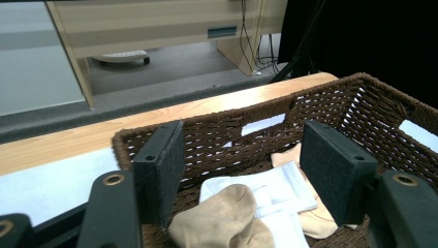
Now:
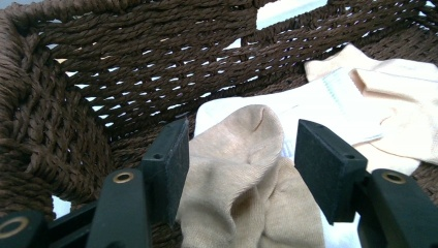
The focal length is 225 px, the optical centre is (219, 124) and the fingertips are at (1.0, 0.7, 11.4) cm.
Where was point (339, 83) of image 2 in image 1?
[291, 170]
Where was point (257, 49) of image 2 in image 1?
[241, 147]
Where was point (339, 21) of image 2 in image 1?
[290, 131]
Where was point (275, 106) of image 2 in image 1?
[251, 185]
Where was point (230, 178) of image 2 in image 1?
[228, 227]
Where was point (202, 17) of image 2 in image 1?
[212, 131]
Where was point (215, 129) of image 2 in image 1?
[213, 198]
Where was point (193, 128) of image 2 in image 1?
[198, 196]
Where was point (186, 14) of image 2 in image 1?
[203, 131]
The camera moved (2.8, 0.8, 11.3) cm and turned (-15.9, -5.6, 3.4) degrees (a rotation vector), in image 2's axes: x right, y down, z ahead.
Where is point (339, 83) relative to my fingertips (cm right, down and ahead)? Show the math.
Match in image 1: (291, 170)
Lens distortion: small
Without the rotation = (291, 170) rotated by (15.9, 5.6, -3.4) degrees = (316, 102)
Disparity in x = 316 - 339 = -23 px
Pixels from centre = 316 - 219 = 97 px
Depth = (focal length · move right - pixels from centre · move ahead) / disparity = (225 · 2.8 - 97 · 11.3) / (-23) = (630 - 1096.1) / (-23) = -466.1 / (-23) = 20.3 cm
Right of the camera = (x - centre x) · depth / focal length = (339 - 219) · 20.3 / 225 = 10.8 cm
Down from the camera = (y - centre y) · depth / focal length = (83 - 124) · 20.3 / 225 = -3.7 cm
Offset = (right, down, depth) - fingertips = (10.8, -3.7, 20.3) - (1.0, 0.7, 11.4) = (9.8, -4.4, 8.9) cm
Between the fingers? no
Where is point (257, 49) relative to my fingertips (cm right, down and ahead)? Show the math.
Match in image 1: (241, 147)
Lens distortion: small
Without the rotation = (241, 147) rotated by (15.9, 5.6, -3.4) degrees = (263, 82)
Disparity in y = 82 - 49 = 33 px
Pixels from centre = 82 - 124 = -42 px
Depth = (focal length · move down - pixels from centre · move ahead) / disparity = (225 · 0.8 - (-42) · 11.3) / 33 = (180 - (-474.6)) / 33 = 654.6 / 33 = 19.8 cm
Right of the camera = (x - centre x) · depth / focal length = (257 - 219) · 19.8 / 225 = 3.3 cm
Down from the camera = (y - centre y) · depth / focal length = (49 - 124) · 19.8 / 225 = -6.6 cm
Offset = (right, down, depth) - fingertips = (3.3, -6.6, 19.8) - (1.0, 0.7, 11.4) = (2.3, -7.3, 8.4) cm
Between the fingers? no
